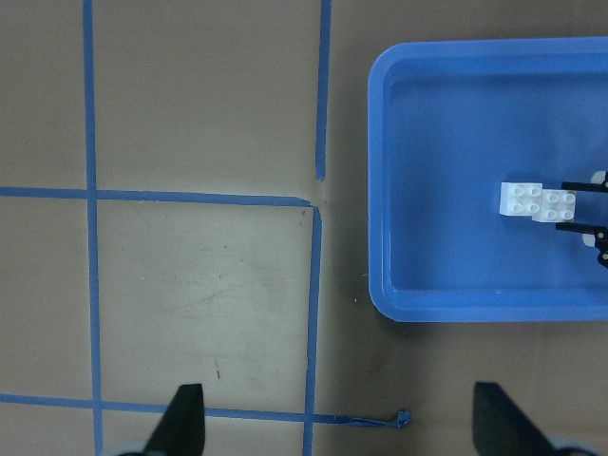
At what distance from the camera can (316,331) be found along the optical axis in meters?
0.477

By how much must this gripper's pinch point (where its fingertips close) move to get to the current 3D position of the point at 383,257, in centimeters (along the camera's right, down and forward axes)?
(6.6, -2.7, 29.5)

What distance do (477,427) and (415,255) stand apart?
32.5 centimetres

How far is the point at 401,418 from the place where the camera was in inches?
19.02

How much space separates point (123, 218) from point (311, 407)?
0.291 meters

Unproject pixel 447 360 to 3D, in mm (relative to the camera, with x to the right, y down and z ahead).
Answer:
(151, 144, 474)

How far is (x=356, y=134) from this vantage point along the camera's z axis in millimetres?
448

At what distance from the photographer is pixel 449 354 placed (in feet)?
1.551

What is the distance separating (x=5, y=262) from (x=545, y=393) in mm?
609

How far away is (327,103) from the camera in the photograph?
44.6 cm

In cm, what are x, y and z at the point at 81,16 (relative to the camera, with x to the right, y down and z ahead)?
(-23.2, -21.5, 44.7)

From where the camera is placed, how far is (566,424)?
1.563ft

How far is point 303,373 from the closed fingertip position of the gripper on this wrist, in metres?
0.340

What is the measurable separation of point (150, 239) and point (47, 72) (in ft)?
0.665

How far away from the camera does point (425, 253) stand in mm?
459

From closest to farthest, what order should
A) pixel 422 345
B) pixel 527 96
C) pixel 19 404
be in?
pixel 527 96
pixel 422 345
pixel 19 404

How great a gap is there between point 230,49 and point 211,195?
0.488 feet

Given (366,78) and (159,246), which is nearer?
(366,78)

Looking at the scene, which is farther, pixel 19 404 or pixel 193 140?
pixel 19 404

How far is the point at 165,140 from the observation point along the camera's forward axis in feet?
1.506

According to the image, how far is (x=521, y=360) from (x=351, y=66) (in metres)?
0.357

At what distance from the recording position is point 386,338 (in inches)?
18.67

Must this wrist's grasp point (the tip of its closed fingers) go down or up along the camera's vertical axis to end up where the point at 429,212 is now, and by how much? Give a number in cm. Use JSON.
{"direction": "up", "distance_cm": 7.4}

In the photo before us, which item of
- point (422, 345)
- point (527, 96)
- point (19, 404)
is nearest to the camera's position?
point (527, 96)

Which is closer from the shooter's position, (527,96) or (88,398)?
(527,96)

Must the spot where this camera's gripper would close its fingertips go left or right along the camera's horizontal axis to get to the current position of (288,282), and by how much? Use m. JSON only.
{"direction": "left", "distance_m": 0.033}

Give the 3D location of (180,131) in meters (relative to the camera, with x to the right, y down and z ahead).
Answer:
(-0.132, -0.100, 0.457)
